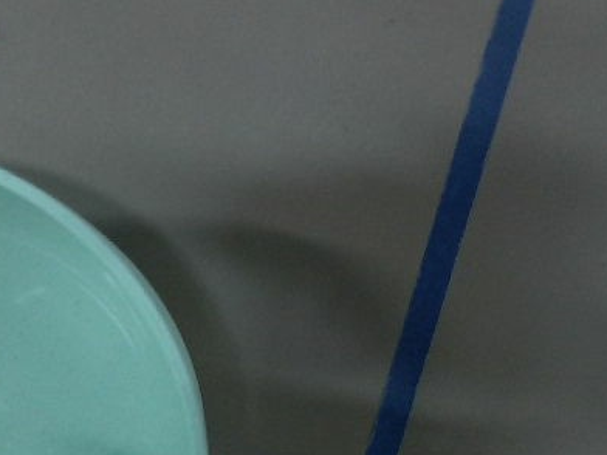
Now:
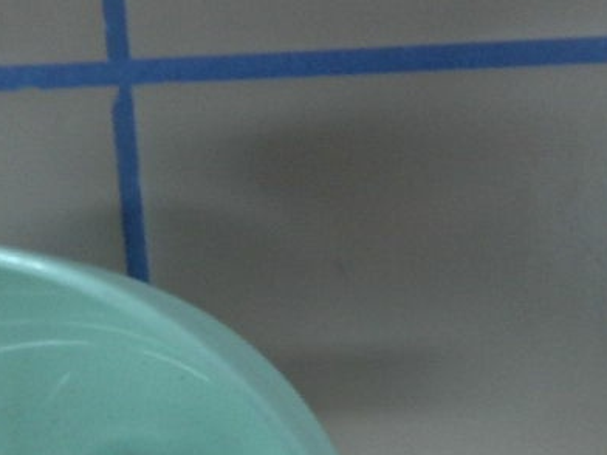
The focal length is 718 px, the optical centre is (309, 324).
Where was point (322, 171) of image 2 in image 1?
out of view
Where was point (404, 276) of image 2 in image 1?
[86, 64]
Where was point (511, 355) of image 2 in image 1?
[199, 220]
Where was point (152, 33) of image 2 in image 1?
out of view
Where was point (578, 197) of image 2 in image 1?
[341, 29]
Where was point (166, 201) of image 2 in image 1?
out of view
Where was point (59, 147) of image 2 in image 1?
out of view
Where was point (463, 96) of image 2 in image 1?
out of view
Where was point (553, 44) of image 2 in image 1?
out of view
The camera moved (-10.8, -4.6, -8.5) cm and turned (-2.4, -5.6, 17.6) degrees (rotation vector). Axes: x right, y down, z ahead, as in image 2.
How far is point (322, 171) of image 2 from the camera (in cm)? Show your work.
Same point in image 1: out of view, so can't triangulate
Depth by eye ≈ 29.8 cm
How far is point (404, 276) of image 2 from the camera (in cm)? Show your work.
Same point in image 1: (86, 64)
Lens distortion: small
Without the rotation = (86, 64) rotated by (2.4, 5.6, -17.6) degrees = (87, 107)
Disparity in x = 87 − 404 = -317 px
Pixels from centre = 87 − 309 = -222 px
Depth = (focal length × move right − pixels from centre × move ahead) / disparity = (718 × (-10.8) − (-222) × (-8.5)) / (-317) = (-7754.4 − 1887) / (-317) = -9641.4 / (-317) = 30.4 cm
